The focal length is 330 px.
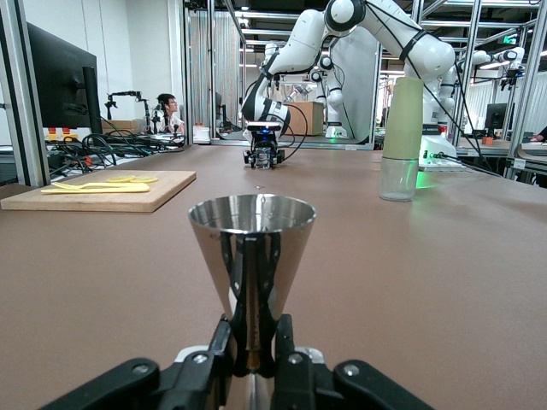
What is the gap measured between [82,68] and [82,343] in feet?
4.516

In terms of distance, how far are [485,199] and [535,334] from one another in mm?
526

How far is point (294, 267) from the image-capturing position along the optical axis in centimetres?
11.5

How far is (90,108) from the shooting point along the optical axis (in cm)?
130.1

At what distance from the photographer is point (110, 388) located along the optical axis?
0.327 ft

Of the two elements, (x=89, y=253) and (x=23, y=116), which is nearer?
(x=89, y=253)

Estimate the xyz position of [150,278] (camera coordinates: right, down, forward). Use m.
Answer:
(-0.120, 0.066, 0.314)

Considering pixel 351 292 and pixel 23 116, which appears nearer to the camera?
pixel 351 292

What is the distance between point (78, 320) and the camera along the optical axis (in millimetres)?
245

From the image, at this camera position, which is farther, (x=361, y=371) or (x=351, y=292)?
(x=351, y=292)

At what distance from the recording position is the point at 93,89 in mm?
1300

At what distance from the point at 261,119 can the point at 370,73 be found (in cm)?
177.1

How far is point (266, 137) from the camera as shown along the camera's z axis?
1.028 m

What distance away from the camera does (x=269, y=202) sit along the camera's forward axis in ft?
0.459

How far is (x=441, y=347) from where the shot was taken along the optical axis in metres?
0.227

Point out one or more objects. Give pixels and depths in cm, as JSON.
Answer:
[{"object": "upright silver jigger", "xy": [252, 256], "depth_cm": 10.3}]

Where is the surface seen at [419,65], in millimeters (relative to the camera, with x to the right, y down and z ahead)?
(445, -446, 1023)

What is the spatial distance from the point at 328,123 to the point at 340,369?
3028mm
